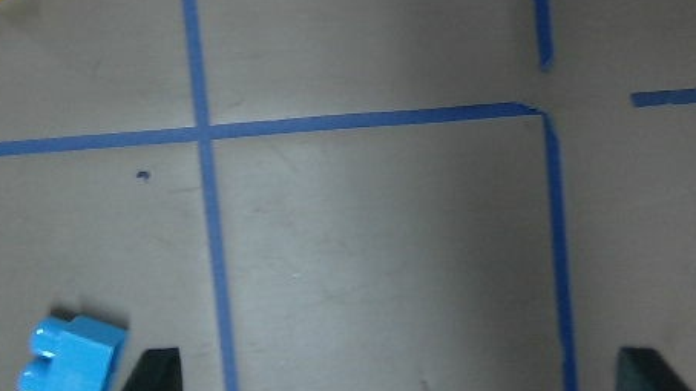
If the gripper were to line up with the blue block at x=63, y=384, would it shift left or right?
left
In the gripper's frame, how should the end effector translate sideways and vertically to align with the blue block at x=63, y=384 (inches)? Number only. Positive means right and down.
[-8, 7]
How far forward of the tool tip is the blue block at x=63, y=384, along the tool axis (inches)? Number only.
12
